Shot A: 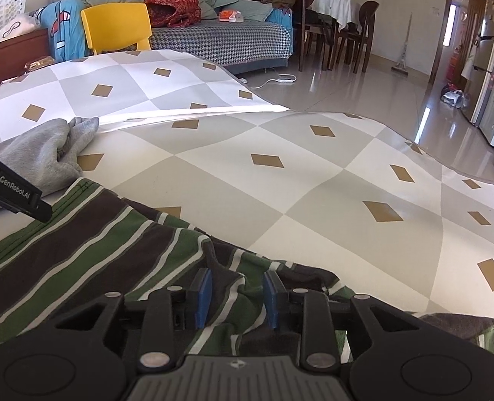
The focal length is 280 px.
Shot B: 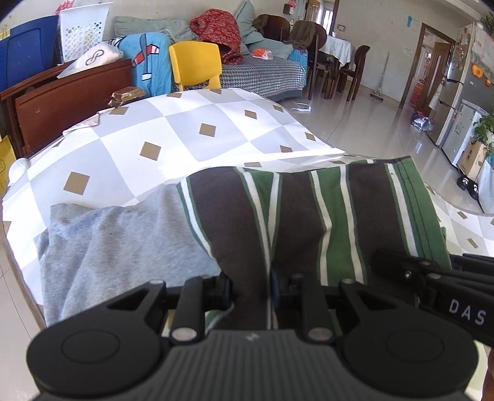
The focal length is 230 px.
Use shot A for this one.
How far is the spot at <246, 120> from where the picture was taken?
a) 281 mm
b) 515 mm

b

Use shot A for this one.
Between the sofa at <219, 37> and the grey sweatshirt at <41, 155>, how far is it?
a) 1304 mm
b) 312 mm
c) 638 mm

a

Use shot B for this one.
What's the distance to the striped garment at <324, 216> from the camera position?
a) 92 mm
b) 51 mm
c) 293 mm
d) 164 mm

d

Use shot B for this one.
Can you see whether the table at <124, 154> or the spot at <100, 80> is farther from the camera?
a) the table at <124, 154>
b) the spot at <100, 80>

b

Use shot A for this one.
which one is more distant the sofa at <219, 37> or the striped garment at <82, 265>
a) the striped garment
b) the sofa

b

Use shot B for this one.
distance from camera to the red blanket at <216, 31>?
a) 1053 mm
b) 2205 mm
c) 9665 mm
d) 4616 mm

a

